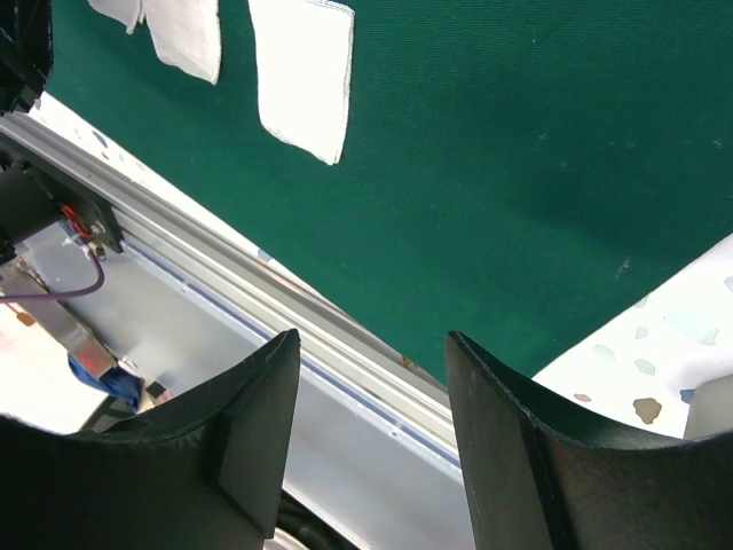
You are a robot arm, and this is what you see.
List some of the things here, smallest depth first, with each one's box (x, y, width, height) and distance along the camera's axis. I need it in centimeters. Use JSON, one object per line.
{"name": "dark green cloth", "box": [49, 0, 684, 380], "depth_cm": 16.6}
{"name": "white cloth", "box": [249, 0, 105, 165], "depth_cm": 18.1}
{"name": "white cloth", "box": [88, 0, 133, 84], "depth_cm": 21.2}

